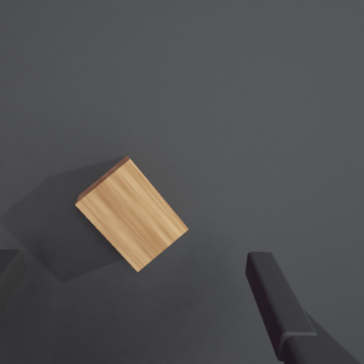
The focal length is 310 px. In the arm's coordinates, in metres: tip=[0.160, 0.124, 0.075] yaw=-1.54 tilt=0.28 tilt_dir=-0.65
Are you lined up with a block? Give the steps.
Block: pixel (131, 214)
Where the gripper would land: (129, 234)
Gap right in the picture ≈ 0.001 m
Gap up in the picture ≈ 0.010 m
Picture right, in the arm's axes = (cos(yaw), sin(yaw)) = (cos(-1.54), sin(-1.54)) = (0.031, -1.000)
Picture up, in the arm's axes = (-sin(yaw), cos(yaw)) = (1.000, 0.031)
Move = gap right × picture right + gap up × picture up = 0.001 × (0.031, -1.000) + 0.010 × (1.000, 0.031) = (0.010, -0.001) m
Target = tip + move = (0.160, 0.124) + (0.010, -0.001) = (0.170, 0.123) m
Length of the move = √(0.010² + (-0.001)²) = 0.010 m
Lined up (within 0.02 m)? 0.010 < 0.02, so yes
